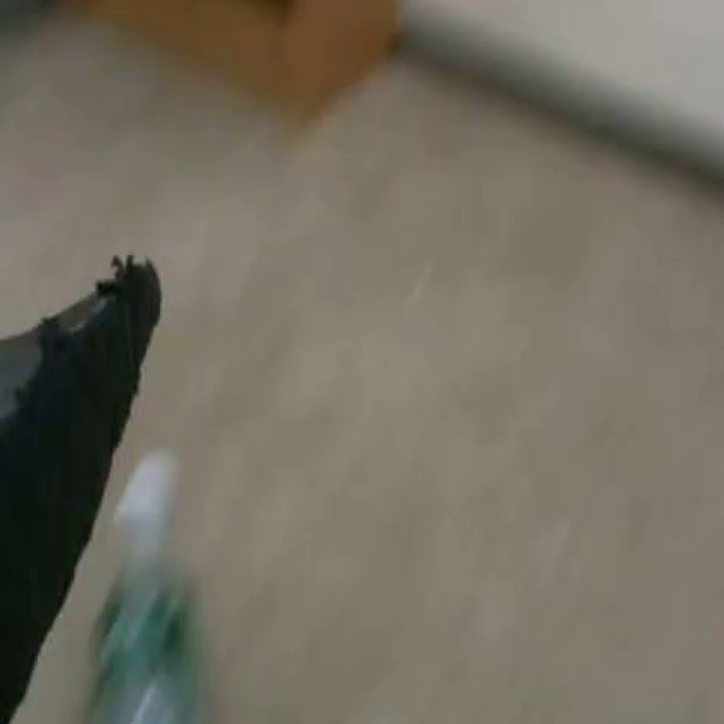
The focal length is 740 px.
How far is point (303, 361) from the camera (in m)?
0.669
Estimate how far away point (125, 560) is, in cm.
49.8
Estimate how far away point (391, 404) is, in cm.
65.5
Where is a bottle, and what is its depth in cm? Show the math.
Location: (145, 658)
Edges: (100, 619), (192, 619)
Apparent size = 192 − 100 = 92 px
True size ≈ 5.2 cm
Distance from the camera = focal length × true size ÷ apparent size = 740 × 5.2 ÷ 92 = 41.8 cm
